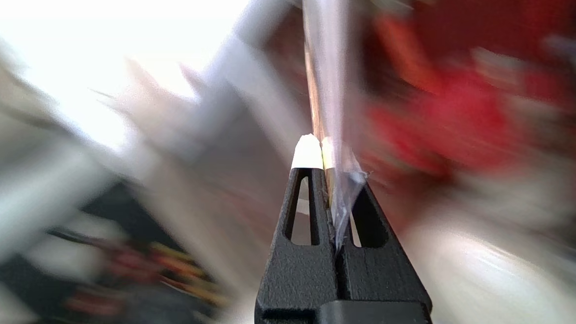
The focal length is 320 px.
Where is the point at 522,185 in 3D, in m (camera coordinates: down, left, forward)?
(0.022, -0.226, 0.298)

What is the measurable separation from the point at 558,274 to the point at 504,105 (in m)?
0.19

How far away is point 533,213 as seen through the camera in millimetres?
294

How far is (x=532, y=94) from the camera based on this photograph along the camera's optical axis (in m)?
0.26

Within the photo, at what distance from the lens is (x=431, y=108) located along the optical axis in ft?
1.04

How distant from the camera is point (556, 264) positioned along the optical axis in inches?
12.60

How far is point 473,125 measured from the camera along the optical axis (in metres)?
0.29

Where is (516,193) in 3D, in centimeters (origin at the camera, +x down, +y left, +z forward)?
(3.1, -22.4, 30.3)

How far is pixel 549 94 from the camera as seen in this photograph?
0.26 metres

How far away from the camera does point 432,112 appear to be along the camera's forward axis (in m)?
0.32

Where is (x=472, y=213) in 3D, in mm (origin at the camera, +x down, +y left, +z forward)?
(65, -231, 390)

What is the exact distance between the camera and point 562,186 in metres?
0.28

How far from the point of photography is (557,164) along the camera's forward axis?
28.4 cm
